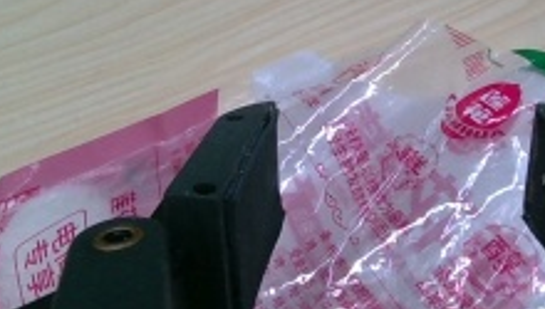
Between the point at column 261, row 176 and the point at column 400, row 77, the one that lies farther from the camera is the point at column 400, row 77.
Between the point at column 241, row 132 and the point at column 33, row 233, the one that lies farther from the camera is the point at column 33, row 233.
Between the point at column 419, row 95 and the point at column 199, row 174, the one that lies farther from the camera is the point at column 419, row 95.
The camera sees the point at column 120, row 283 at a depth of 6.8 centimeters.
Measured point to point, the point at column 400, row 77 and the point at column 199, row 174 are 10.5 centimeters apart.
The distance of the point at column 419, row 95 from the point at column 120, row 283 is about 12.7 centimeters.
